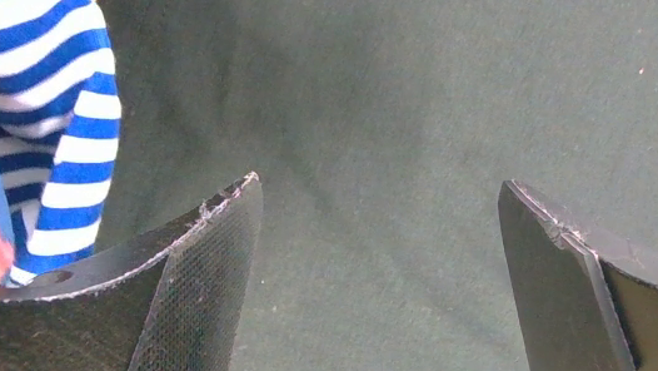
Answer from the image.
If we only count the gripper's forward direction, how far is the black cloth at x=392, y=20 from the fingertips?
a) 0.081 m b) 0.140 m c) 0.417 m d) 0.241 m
a
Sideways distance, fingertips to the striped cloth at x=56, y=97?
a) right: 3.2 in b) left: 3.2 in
b
